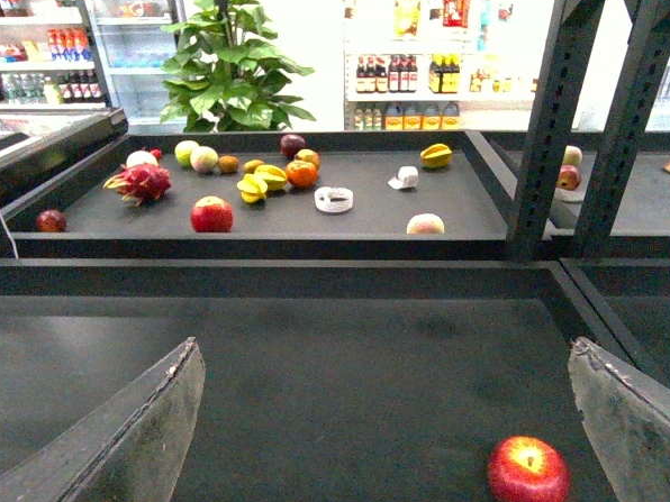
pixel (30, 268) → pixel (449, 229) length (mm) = 853
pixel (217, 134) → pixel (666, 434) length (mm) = 1568
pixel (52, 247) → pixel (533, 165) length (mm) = 929
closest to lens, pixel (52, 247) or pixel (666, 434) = pixel (666, 434)
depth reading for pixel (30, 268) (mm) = 829
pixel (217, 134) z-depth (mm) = 1512
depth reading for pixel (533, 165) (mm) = 706
